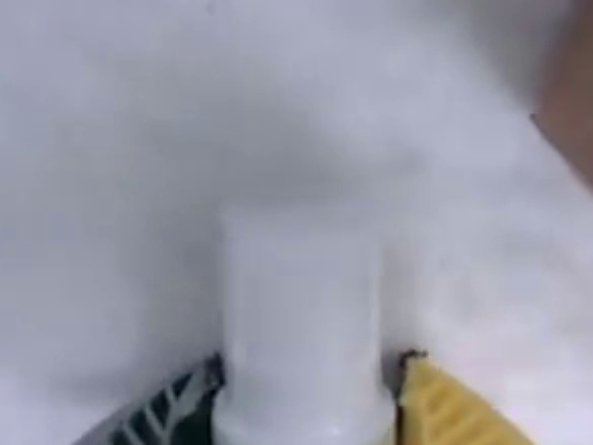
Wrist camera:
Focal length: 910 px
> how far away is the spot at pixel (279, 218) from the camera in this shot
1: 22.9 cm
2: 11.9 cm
2
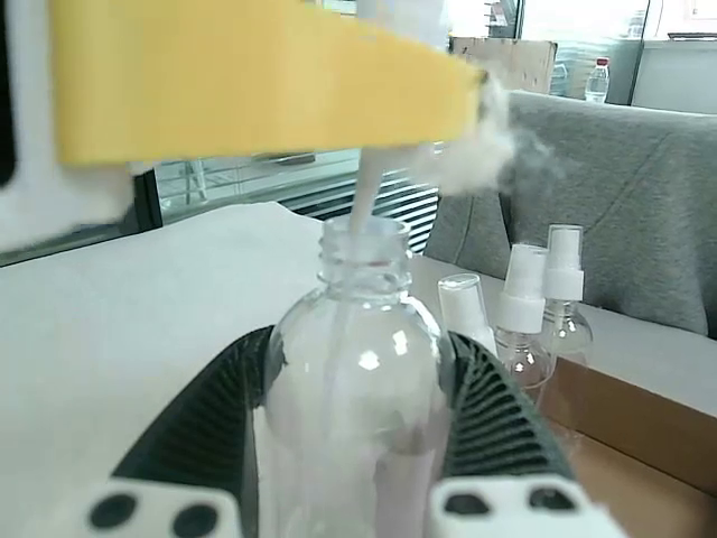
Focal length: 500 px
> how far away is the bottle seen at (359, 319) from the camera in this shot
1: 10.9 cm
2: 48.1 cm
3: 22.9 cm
1
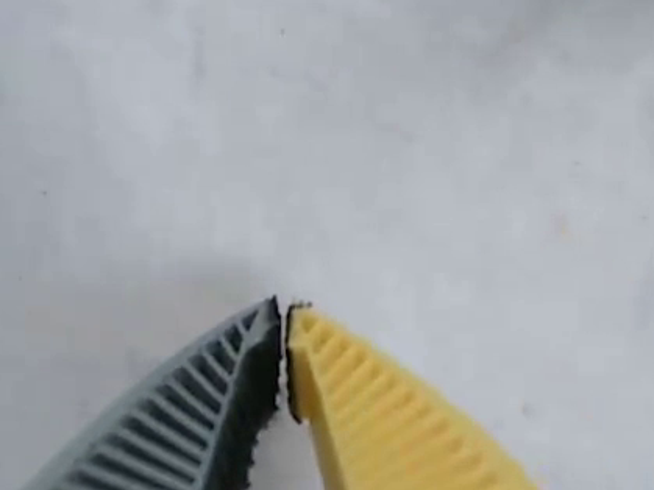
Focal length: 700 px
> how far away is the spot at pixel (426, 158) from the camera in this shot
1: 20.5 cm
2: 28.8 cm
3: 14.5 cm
3
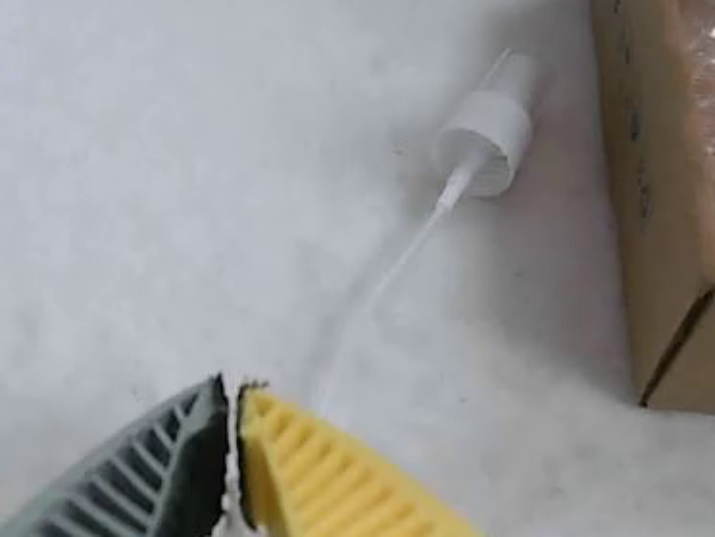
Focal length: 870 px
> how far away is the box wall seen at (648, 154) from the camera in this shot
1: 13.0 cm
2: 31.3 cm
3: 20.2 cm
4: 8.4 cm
3
